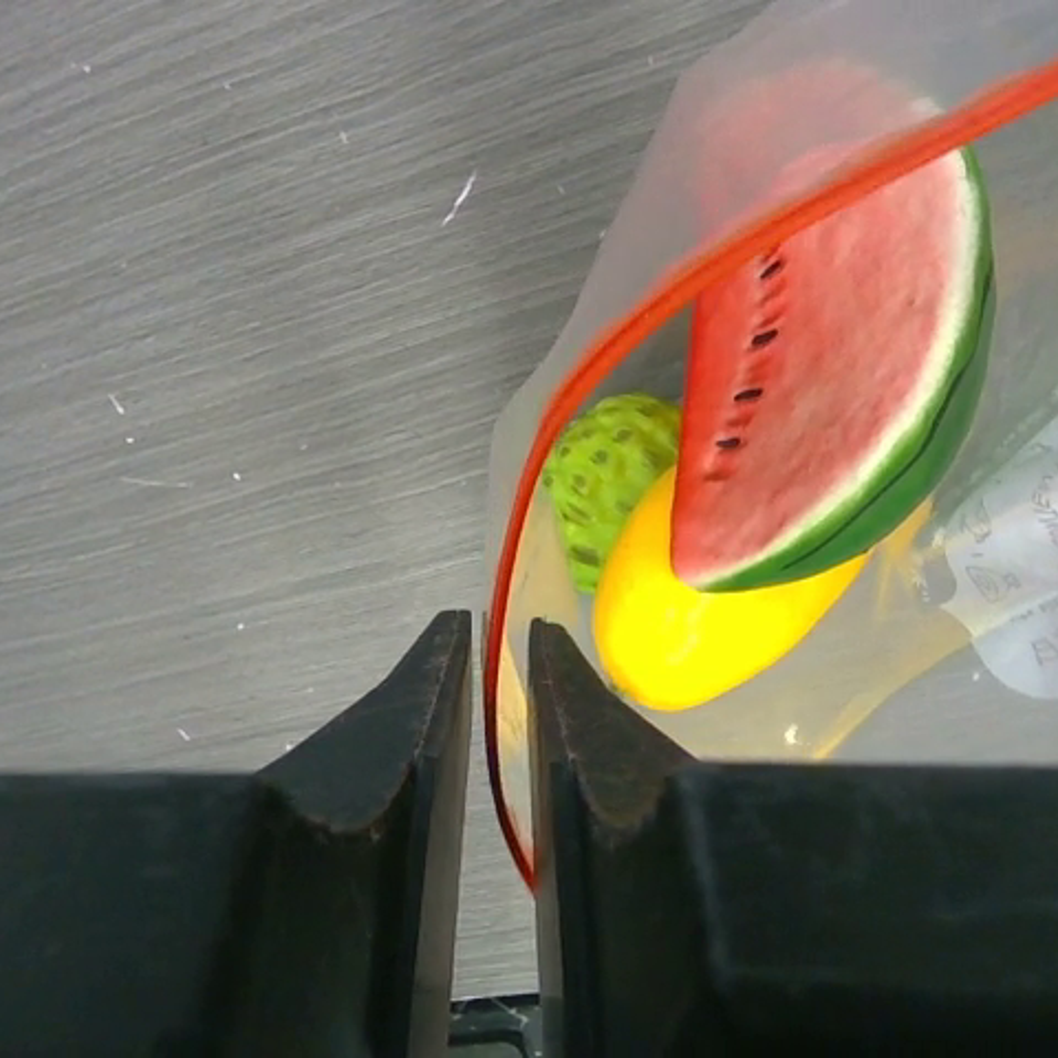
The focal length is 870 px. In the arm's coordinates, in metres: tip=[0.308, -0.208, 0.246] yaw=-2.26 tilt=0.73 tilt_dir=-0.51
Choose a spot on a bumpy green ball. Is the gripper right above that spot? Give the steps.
Bumpy green ball: at (602, 459)
Spot straight below the gripper: (568, 510)
Offset right in the image ≈ 0.012 m
Offset up in the image ≈ 0.017 m
Image right, in the arm's axes = (cos(yaw), sin(yaw)) = (cos(-2.26), sin(-2.26)) = (-0.636, -0.772)
Image up, in the arm's axes = (-sin(yaw), cos(yaw)) = (0.772, -0.636)
Move = offset right × image right + offset up × image up = 0.012 × (-0.636, -0.772) + 0.017 × (0.772, -0.636) = (0.005, -0.020) m
Target = tip + move = (0.308, -0.208) + (0.005, -0.020) = (0.313, -0.228) m
Distance to move = √(0.005² + (-0.020)²) = 0.021 m
Lined up (within 0.02 m)? 0.021 ≥ 0.02, so no
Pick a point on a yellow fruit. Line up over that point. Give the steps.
Yellow fruit: at (684, 629)
Spot straight below the gripper: (568, 510)
Offset right in the image ≈ 0.038 m
Offset up in the image ≈ -0.026 m
Image right, in the arm's axes = (cos(yaw), sin(yaw)) = (cos(-2.26), sin(-2.26)) = (-0.636, -0.772)
Image up, in the arm's axes = (-sin(yaw), cos(yaw)) = (0.772, -0.636)
Move = offset right × image right + offset up × image up = 0.038 × (-0.636, -0.772) + (-0.026) × (0.772, -0.636) = (-0.044, -0.013) m
Target = tip + move = (0.308, -0.208) + (-0.044, -0.013) = (0.264, -0.221) m
Distance to move = √((-0.044)² + (-0.013)²) = 0.046 m
Lined up to begin with (within 0.02 m)? 0.046 ≥ 0.02, so no
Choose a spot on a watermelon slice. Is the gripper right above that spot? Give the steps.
Watermelon slice: at (825, 362)
Spot straight below the gripper: (568, 510)
Offset right in the image ≈ 0.066 m
Offset up in the image ≈ 0.048 m
Image right, in the arm's axes = (cos(yaw), sin(yaw)) = (cos(-2.26), sin(-2.26)) = (-0.636, -0.772)
Image up, in the arm's axes = (-sin(yaw), cos(yaw)) = (0.772, -0.636)
Move = offset right × image right + offset up × image up = 0.066 × (-0.636, -0.772) + 0.048 × (0.772, -0.636) = (-0.005, -0.081) m
Target = tip + move = (0.308, -0.208) + (-0.005, -0.081) = (0.303, -0.289) m
Distance to move = √((-0.005)² + (-0.081)²) = 0.081 m
Lined up (within 0.02 m)? 0.081 ≥ 0.02, so no
